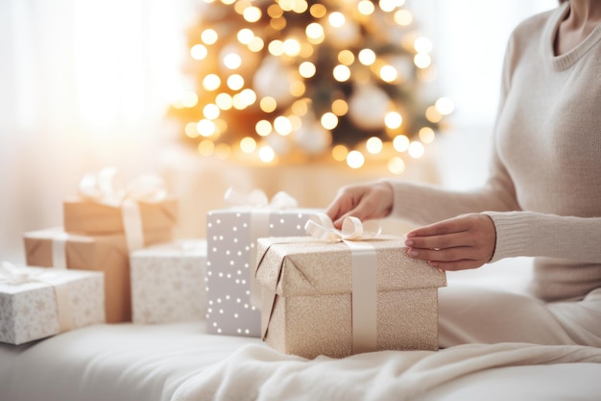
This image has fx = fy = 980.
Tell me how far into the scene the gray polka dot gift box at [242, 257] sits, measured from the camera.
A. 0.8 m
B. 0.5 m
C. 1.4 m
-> C. 1.4 m
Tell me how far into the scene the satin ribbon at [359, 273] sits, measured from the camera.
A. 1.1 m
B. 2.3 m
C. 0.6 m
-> A. 1.1 m
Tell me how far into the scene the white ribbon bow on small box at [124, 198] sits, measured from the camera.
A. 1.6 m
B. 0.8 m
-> A. 1.6 m
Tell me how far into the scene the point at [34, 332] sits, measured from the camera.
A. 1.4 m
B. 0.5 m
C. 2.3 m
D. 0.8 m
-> A. 1.4 m
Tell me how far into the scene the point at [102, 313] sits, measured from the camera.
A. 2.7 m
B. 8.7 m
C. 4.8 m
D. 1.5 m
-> D. 1.5 m
